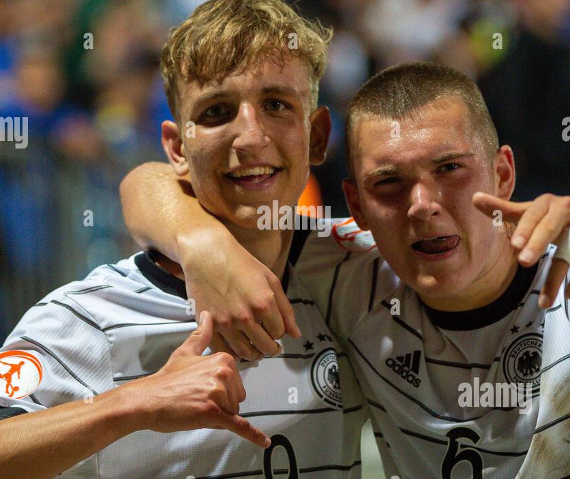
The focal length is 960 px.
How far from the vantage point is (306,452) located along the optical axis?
2365 millimetres

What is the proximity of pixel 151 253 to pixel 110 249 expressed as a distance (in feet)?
7.28

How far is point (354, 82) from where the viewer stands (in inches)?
215

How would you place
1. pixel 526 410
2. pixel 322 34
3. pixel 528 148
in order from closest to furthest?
pixel 526 410 → pixel 322 34 → pixel 528 148

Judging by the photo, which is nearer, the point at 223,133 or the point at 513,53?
the point at 223,133

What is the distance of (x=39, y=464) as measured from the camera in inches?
76.6

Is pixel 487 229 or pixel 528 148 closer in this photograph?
pixel 487 229

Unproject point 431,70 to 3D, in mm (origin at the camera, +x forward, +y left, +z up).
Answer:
(2422, -369, 425)

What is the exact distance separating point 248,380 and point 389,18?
3638mm

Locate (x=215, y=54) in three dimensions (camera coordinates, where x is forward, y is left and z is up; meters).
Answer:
(2.30, 0.16, 0.44)

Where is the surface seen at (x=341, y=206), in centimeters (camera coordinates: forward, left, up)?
(485, -29, 17)

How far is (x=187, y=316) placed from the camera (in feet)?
7.74

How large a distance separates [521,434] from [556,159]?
264 centimetres

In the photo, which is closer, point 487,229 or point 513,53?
point 487,229

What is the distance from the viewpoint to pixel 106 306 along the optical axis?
2342 millimetres

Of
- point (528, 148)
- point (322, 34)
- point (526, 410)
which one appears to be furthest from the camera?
point (528, 148)

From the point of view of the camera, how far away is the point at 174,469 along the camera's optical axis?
90.7 inches

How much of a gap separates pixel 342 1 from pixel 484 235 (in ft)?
11.8

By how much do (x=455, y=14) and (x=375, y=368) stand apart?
345cm

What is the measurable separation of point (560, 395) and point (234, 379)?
0.80 meters

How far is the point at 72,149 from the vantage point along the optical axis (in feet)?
15.6

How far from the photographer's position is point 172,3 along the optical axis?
5561mm

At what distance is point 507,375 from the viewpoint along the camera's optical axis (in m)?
2.27
